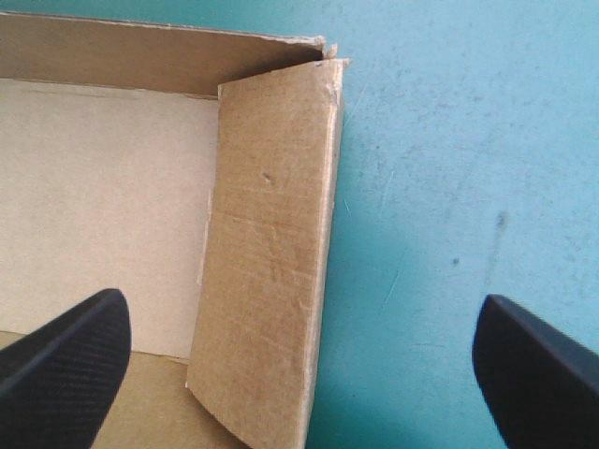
Query: What lateral offset do the fingertips have to make up to be aligned with the box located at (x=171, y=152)?
Result: 8.8 cm left.
Query: Along the direction of approach, how far does the box lie ahead of the tips?
Result: 20.4 cm.
